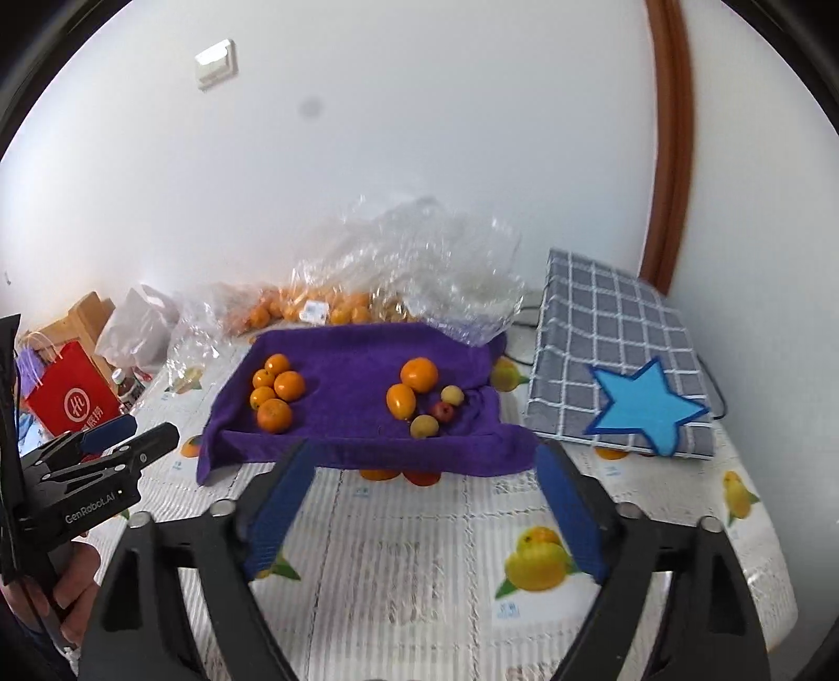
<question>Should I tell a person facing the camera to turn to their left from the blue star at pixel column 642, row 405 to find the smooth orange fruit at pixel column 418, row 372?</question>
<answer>no</answer>
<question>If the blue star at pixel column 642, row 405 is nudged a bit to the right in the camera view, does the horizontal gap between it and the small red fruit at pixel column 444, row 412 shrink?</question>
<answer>no</answer>
